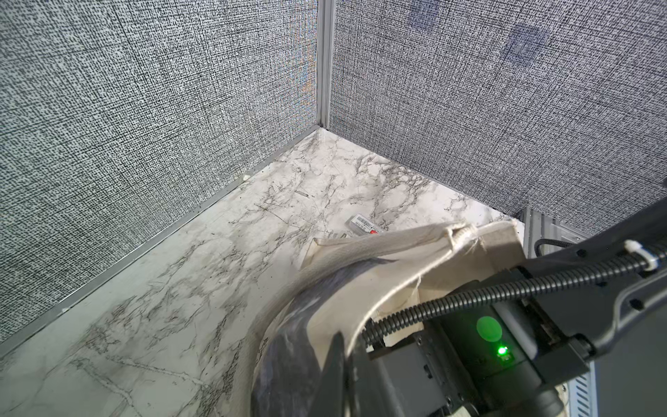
1. So how far away from us is the surface at (337,162) in this picture?
(A) 16 centimetres
(B) 72 centimetres
(C) 34 centimetres
(D) 8 centimetres
B
2. What's the range from the camera to the surface at (378,210)?
(A) 60 centimetres
(B) 30 centimetres
A
3. What is the distance between the camera and the surface at (385,222)?
(A) 22 centimetres
(B) 36 centimetres
(C) 58 centimetres
C
